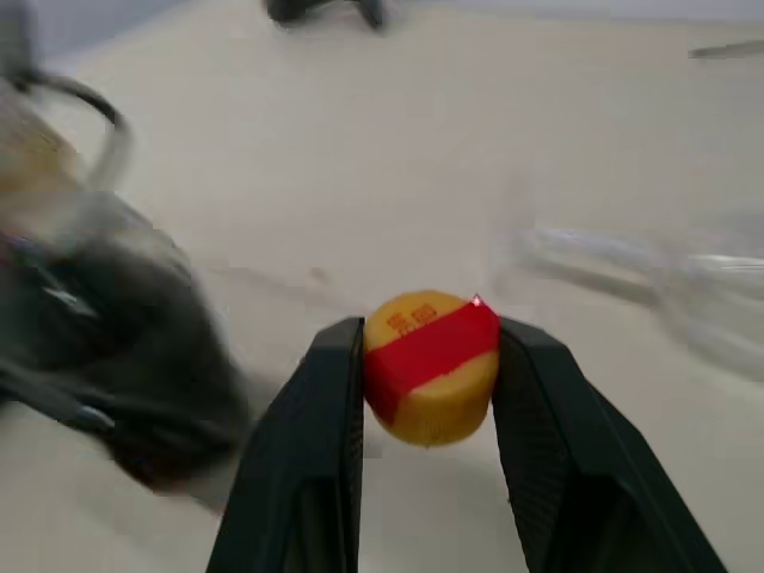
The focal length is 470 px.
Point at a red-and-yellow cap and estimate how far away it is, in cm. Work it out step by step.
Position in the image: (431, 364)
Opposite edges: (432, 290), (432, 445)
Size in the image = 445 − 290 = 155 px
Actual size ≈ 3.0 cm
Depth = focal length × actual size ÷ size in the image = 470 × 3.0 ÷ 155 = 9.1 cm
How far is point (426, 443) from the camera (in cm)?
8.9
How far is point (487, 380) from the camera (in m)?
0.08
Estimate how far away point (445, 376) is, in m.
0.08
